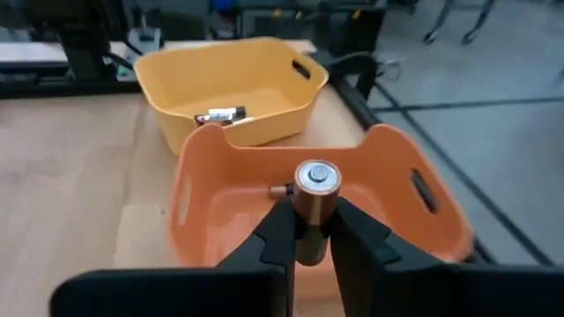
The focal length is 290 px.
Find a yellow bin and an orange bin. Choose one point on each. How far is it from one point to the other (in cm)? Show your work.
Yellow bin: at (253, 74), depth ≈ 42.4 cm
Orange bin: at (222, 202), depth ≈ 28.1 cm
Difference in the image plane ≈ 16.9 cm
Depth difference = 42.4 − 28.1 = 14.3 cm
Total distance = √(difference in the image plane² + depth difference²) = √(16.9² + 14.3²) = 22.1 cm
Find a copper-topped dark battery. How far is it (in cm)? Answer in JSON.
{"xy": [318, 175], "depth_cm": 8.7}
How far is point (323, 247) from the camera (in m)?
0.102
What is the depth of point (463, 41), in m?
3.311
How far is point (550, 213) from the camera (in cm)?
149.4
